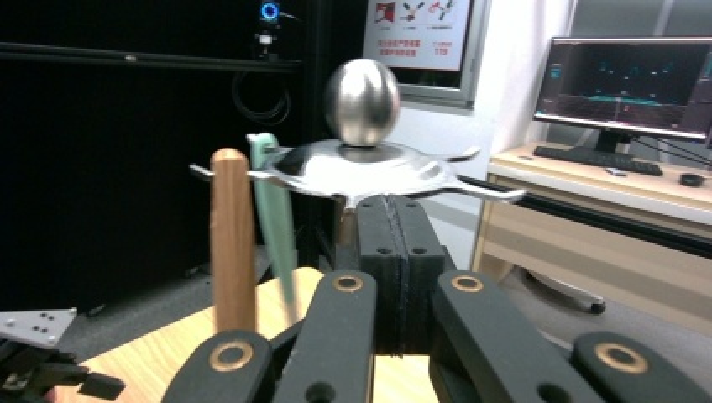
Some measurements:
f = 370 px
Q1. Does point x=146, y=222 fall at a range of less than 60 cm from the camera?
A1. nope

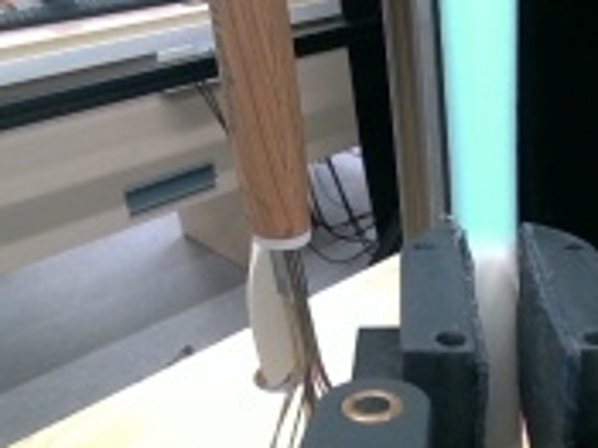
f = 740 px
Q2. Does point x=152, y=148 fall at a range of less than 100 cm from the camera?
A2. nope

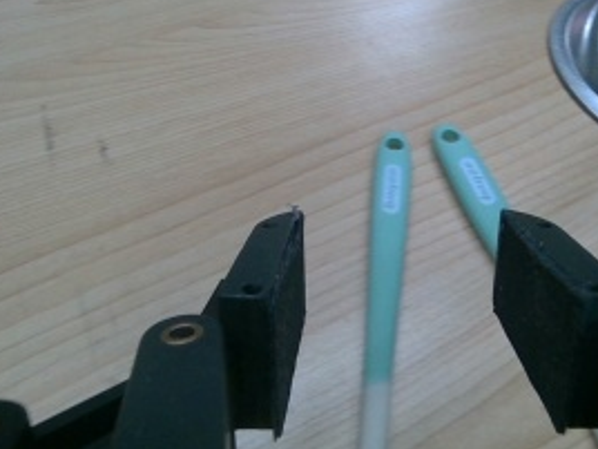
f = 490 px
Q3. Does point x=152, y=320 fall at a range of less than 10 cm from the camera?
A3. nope

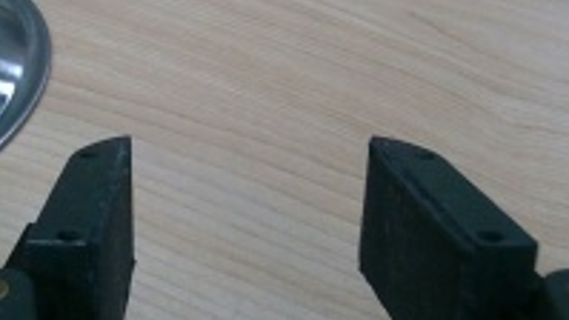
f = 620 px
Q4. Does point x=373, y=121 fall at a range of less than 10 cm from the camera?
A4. nope

